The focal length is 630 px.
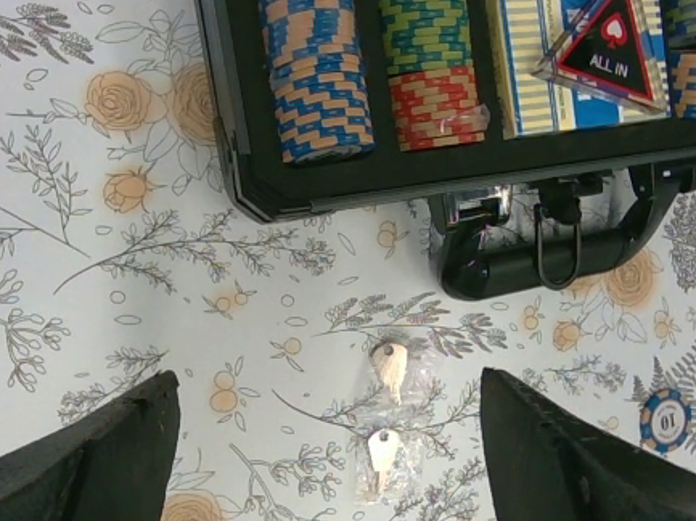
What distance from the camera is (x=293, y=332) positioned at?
0.31m

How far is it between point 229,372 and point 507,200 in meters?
0.15

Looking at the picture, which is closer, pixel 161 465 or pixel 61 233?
pixel 161 465

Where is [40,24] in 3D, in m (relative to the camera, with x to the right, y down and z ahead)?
(-0.131, -0.101, 0.273)

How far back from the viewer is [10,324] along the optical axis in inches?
10.46

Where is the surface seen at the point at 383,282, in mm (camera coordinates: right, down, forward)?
(18, 12, 326)

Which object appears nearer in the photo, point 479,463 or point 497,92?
point 497,92

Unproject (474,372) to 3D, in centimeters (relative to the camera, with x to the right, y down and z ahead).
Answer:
(7.0, 6.2, 34.5)

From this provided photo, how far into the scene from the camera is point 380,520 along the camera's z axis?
1.063 ft

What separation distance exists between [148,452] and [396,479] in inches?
9.05

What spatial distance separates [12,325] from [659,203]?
0.33 meters

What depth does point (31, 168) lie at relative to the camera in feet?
0.89

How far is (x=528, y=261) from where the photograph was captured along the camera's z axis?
33.0cm

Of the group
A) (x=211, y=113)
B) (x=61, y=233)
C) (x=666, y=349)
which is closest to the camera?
(x=61, y=233)

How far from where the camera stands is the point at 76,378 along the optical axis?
0.27m

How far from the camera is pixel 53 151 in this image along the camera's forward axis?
0.27 m

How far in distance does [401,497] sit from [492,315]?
4.35 inches

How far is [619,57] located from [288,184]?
16.3 centimetres

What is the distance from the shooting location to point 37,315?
27.0cm

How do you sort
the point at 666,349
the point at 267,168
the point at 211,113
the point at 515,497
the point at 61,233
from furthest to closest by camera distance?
the point at 666,349, the point at 211,113, the point at 61,233, the point at 267,168, the point at 515,497

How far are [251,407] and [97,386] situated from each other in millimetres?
72

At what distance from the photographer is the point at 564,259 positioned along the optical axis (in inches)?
13.29

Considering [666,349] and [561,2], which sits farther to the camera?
[666,349]
